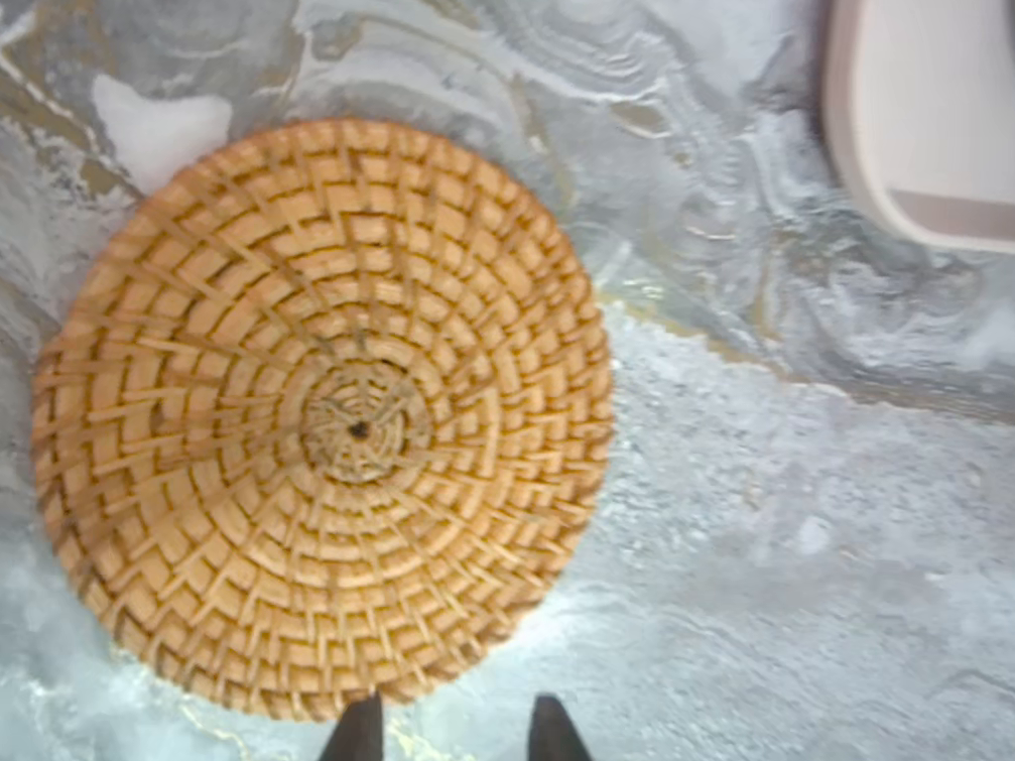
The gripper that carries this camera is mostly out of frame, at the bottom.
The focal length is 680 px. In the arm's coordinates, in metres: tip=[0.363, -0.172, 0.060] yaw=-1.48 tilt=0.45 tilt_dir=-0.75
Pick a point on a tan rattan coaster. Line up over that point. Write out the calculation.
Tan rattan coaster: at (325, 424)
Spot straight below the gripper: (374, 582)
Gap right in the picture ≈ -0.008 m
Gap up in the picture ≈ 0.031 m
Picture right, in the arm's axes = (cos(yaw), sin(yaw)) = (cos(-1.48), sin(-1.48)) = (0.091, -0.996)
Picture up, in the arm's axes = (-sin(yaw), cos(yaw)) = (0.996, 0.091)
Move = gap right × picture right + gap up × picture up = -0.008 × (0.091, -0.996) + 0.031 × (0.996, 0.091) = (0.030, 0.011) m
Goal = tip + move = (0.363, -0.172) + (0.030, 0.011) = (0.393, -0.161) m
Distance to move = √(0.030² + 0.011²) = 0.032 m
Lined up already (within 0.02 m)? 0.032 ≥ 0.02, so no
